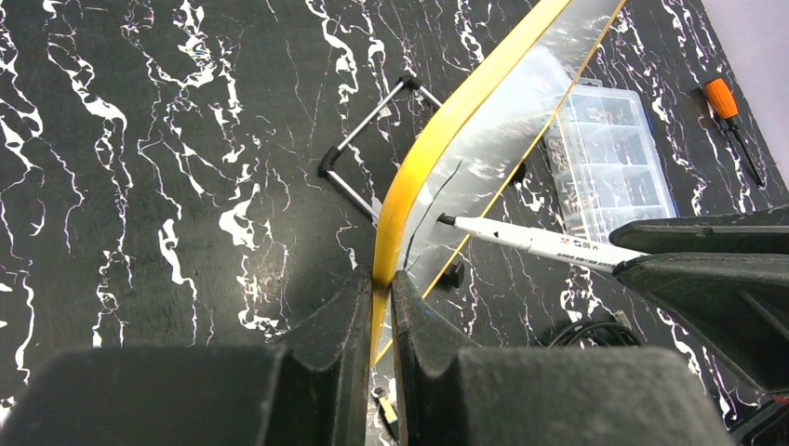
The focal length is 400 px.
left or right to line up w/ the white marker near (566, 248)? Right.
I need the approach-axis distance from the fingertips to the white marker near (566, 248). Roughly 0.006m.
